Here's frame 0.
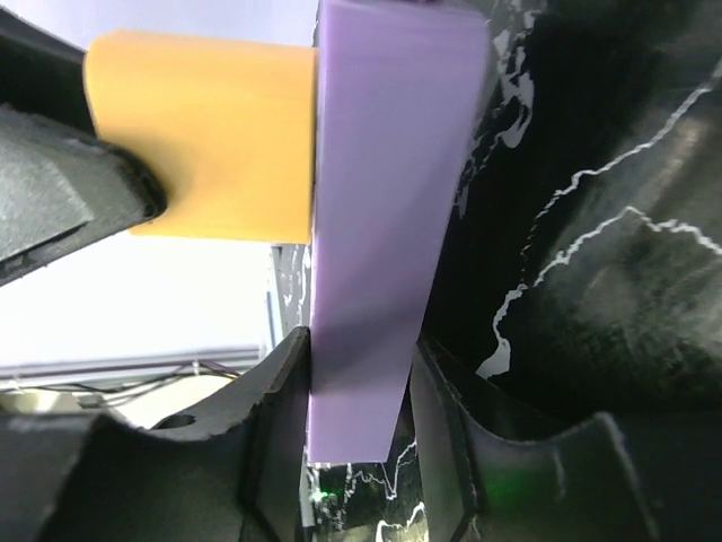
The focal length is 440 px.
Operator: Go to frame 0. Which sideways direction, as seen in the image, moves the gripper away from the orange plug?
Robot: Right.
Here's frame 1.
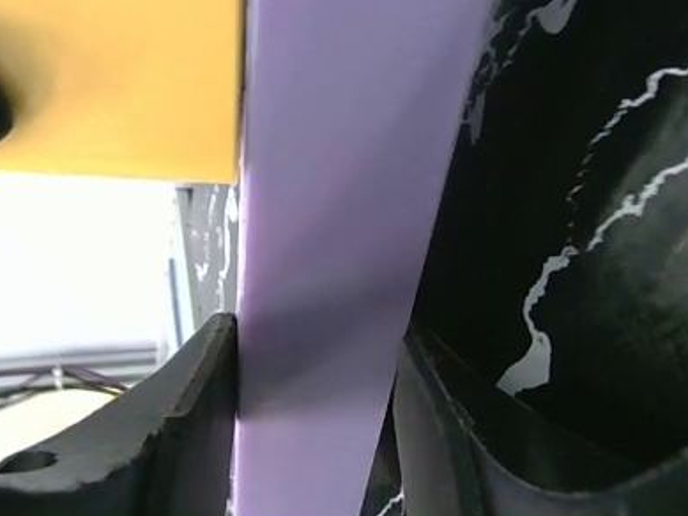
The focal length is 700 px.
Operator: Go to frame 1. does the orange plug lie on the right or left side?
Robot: Left.
